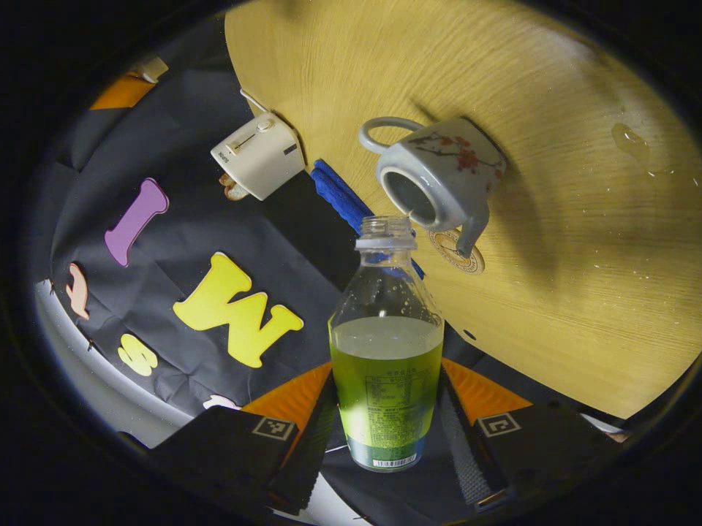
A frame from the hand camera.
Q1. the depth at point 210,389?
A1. Approximately 63.3 centimeters

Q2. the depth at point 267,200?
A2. Approximately 57.0 centimeters

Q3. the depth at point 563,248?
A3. Approximately 11.8 centimeters

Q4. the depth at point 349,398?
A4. Approximately 9.5 centimeters

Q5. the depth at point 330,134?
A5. Approximately 29.3 centimeters

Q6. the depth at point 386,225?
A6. Approximately 9.6 centimeters

